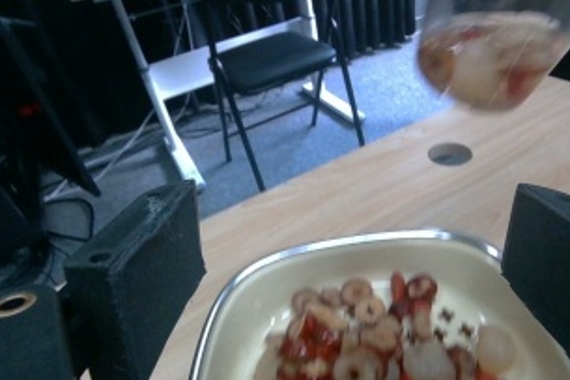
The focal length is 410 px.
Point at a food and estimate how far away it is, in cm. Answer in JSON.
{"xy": [361, 360], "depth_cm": 15.5}
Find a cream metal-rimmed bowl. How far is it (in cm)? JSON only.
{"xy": [445, 253], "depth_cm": 19.1}
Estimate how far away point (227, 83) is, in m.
1.264
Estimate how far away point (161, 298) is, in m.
0.080
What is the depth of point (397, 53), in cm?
230.7
